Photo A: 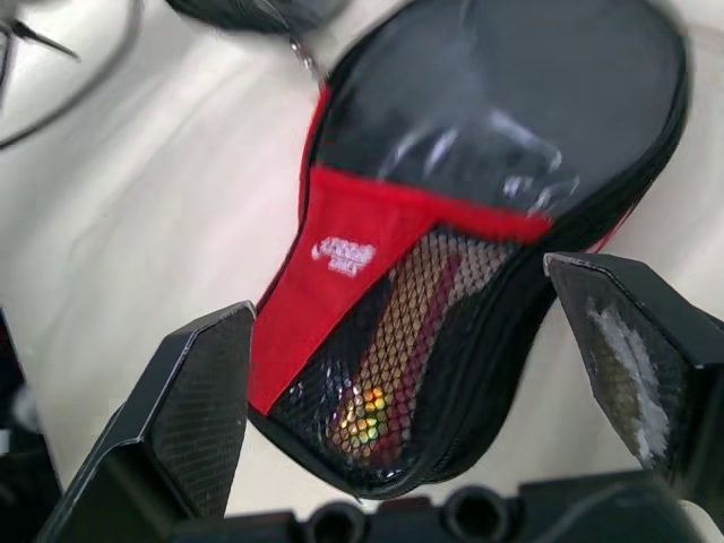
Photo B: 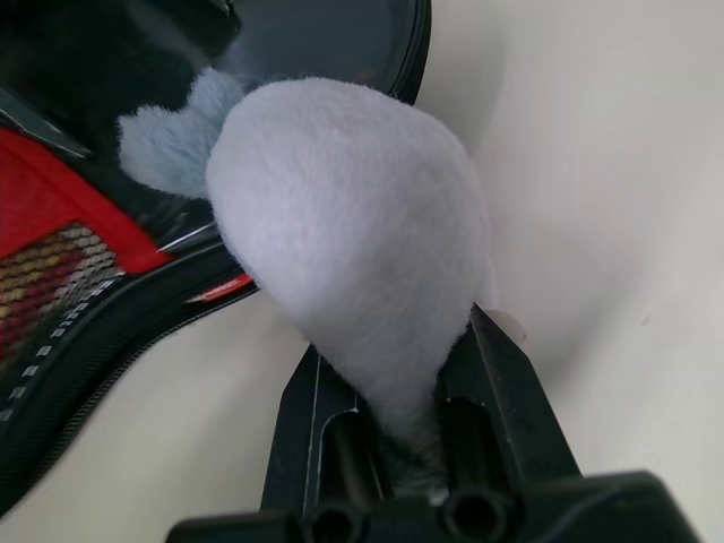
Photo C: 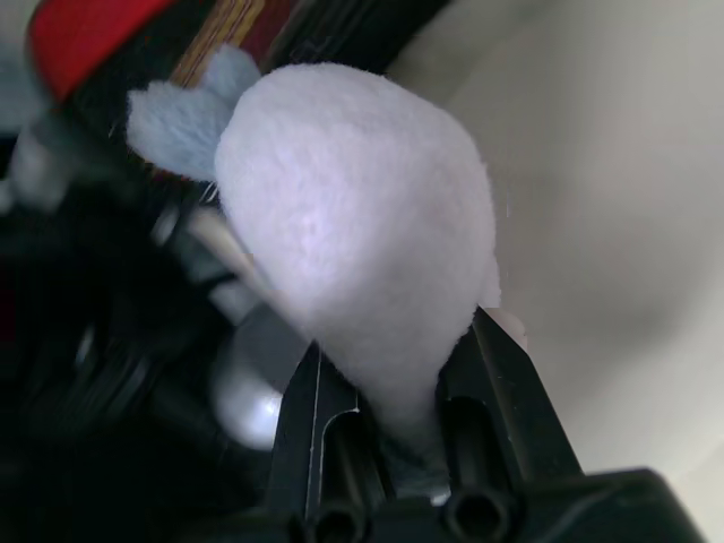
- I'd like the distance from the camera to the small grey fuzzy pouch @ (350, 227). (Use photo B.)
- 5.9 centimetres
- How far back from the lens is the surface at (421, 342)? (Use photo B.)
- 6.4 centimetres
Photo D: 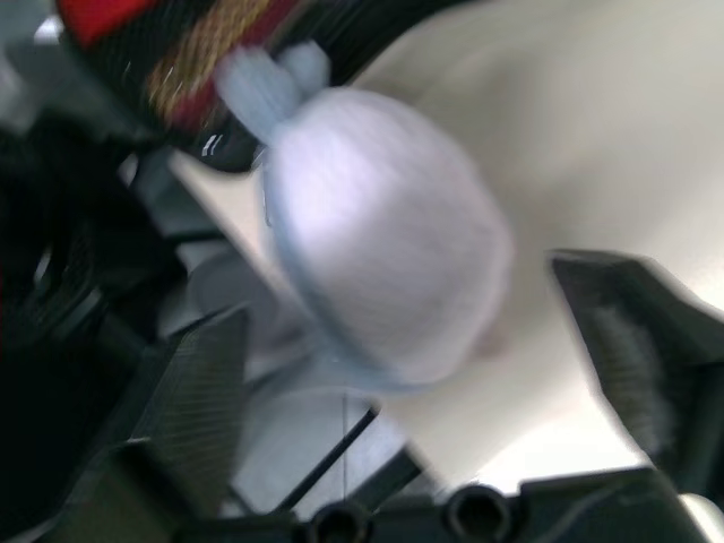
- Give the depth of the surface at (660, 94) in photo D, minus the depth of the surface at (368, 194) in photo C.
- 10.9 centimetres
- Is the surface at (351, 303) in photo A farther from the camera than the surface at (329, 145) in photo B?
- Yes
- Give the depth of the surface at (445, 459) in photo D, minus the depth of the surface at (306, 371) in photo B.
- 9.9 centimetres
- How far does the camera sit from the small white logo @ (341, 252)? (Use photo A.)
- 18.7 centimetres
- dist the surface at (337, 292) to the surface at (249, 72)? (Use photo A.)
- 18.9 centimetres
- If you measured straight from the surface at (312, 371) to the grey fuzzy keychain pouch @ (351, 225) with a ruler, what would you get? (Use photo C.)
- 2.5 centimetres
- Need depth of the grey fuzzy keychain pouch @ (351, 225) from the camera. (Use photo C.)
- 5.7 centimetres
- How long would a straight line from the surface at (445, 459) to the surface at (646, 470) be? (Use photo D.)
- 12.8 centimetres
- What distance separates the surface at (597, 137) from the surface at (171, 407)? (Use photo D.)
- 17.3 centimetres
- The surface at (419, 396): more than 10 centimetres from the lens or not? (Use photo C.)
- No
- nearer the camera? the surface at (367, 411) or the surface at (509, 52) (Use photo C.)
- The surface at (367, 411)
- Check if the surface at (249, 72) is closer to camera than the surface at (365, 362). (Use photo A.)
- No
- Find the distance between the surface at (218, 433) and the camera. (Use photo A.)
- 7.8 centimetres
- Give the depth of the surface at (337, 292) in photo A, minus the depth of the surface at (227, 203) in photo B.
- 11.6 centimetres
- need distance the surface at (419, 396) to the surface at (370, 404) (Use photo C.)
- 0.7 centimetres
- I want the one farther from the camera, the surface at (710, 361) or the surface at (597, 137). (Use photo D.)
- The surface at (597, 137)
